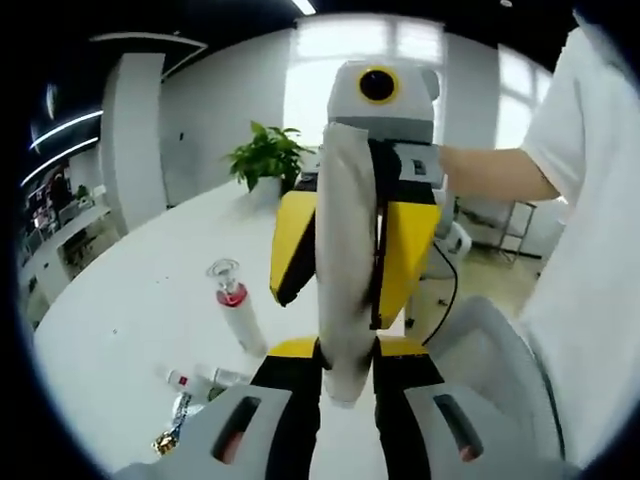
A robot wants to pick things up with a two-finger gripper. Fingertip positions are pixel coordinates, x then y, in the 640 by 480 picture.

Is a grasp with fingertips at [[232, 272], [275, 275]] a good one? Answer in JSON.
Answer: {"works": false, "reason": "slips"}

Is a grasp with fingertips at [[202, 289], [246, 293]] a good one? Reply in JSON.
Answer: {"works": true}

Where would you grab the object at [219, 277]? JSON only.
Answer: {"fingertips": [[207, 294], [251, 280]]}

